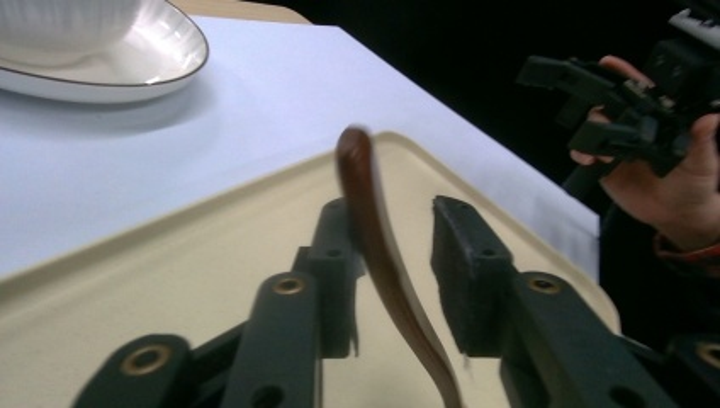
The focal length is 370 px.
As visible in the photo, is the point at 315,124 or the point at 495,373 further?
the point at 315,124

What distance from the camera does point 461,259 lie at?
81 millimetres

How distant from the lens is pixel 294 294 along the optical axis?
68 mm

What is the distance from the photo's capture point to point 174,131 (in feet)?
0.815

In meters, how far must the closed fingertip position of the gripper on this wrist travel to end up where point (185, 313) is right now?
0.107

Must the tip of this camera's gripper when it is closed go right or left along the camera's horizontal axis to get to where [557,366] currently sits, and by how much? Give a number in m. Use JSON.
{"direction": "right", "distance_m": 0.019}

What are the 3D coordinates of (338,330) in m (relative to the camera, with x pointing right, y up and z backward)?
(-0.005, -0.027, -0.078)

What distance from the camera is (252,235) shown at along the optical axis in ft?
0.690

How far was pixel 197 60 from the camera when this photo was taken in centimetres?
27.2

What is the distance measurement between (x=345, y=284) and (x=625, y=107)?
344 millimetres

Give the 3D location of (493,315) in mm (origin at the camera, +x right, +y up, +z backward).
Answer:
(28, -23, -78)

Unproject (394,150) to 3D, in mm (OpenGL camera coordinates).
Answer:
(35, 54, -372)

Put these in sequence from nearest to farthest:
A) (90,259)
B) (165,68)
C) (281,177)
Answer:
(90,259) < (281,177) < (165,68)

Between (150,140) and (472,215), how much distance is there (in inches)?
8.55

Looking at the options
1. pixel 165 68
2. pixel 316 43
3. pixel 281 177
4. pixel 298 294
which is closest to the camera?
pixel 298 294

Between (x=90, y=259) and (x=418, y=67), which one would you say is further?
(x=418, y=67)

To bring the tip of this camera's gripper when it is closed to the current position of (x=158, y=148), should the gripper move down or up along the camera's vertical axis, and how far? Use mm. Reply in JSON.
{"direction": "up", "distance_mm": 42}

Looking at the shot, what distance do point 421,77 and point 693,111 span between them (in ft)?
2.829

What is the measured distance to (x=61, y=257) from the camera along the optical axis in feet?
0.472

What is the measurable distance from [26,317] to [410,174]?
287 millimetres

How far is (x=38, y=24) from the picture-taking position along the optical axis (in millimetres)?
184

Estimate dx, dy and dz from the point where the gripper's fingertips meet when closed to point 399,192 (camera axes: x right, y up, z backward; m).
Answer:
(0.025, 0.017, -0.207)

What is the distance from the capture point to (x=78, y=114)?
0.723ft

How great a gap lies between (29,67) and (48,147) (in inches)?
2.34

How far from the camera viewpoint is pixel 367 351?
19.3 cm

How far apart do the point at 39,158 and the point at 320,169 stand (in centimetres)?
16.5

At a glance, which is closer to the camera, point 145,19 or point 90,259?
point 90,259
